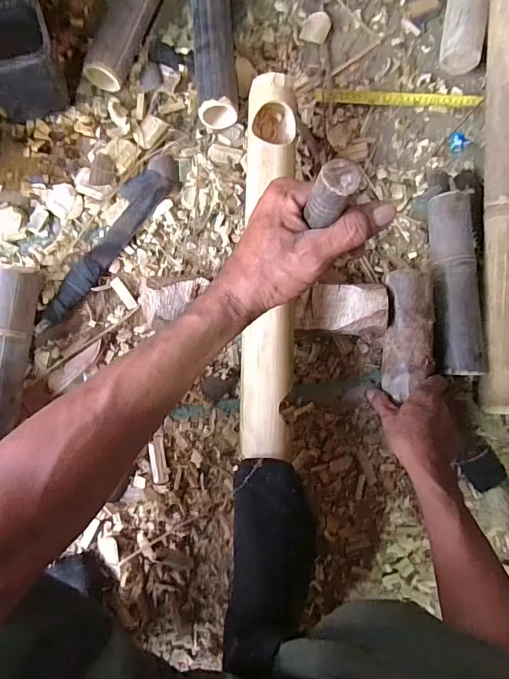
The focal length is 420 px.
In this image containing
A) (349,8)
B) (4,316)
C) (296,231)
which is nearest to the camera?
(296,231)

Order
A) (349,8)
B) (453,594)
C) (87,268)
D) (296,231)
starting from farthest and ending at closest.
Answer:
1. (349,8)
2. (87,268)
3. (453,594)
4. (296,231)

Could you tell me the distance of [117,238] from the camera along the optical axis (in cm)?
58.4

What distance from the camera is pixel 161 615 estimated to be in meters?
0.547

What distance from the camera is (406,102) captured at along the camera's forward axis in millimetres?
664

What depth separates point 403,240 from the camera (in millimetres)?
643

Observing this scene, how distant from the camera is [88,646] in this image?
1.212 ft

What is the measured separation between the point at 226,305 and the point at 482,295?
18.37 inches

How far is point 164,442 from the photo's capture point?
1.881 ft

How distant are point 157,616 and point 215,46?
76.5 centimetres

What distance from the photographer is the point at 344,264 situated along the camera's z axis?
62.3 cm

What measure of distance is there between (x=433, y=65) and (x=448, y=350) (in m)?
0.456

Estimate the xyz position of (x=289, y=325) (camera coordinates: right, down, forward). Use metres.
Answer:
(0.043, -0.018, 0.523)

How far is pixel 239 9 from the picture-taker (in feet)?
2.083

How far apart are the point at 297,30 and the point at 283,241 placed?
549 mm

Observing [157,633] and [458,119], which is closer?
[157,633]

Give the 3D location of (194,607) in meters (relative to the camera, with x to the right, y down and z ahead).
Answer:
(-0.082, 0.358, 0.561)

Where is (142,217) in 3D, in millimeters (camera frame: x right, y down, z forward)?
(-161, -174, 590)

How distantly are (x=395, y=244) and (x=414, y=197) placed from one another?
0.274ft

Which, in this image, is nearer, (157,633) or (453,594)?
(453,594)

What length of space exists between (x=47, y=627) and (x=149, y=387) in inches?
9.95

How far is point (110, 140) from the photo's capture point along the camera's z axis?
59.7cm
